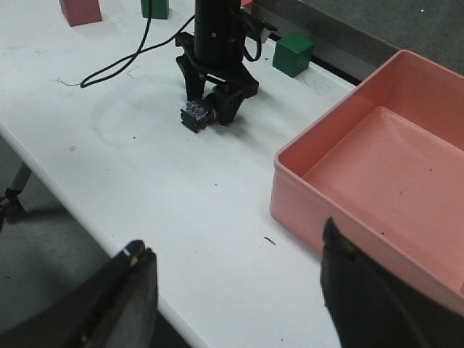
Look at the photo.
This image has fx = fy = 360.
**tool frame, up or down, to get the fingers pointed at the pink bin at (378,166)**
down

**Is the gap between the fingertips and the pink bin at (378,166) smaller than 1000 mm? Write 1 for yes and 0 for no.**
1

